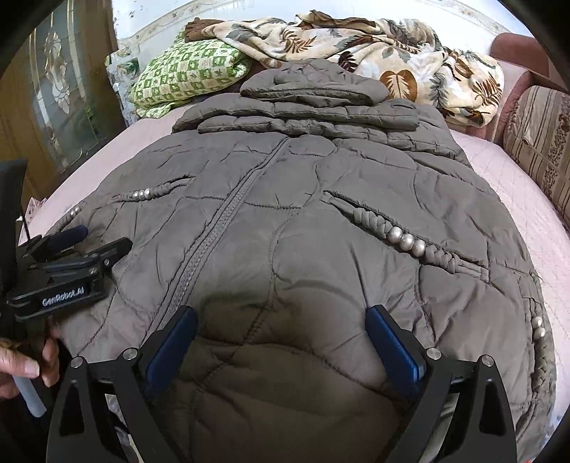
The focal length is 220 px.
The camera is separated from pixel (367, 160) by 19.9 cm.
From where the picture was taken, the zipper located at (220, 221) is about 14.7 cm away.
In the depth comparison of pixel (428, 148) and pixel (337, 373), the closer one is pixel (337, 373).
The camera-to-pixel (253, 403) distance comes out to 7.4 cm.
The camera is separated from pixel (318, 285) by 10.9 cm.
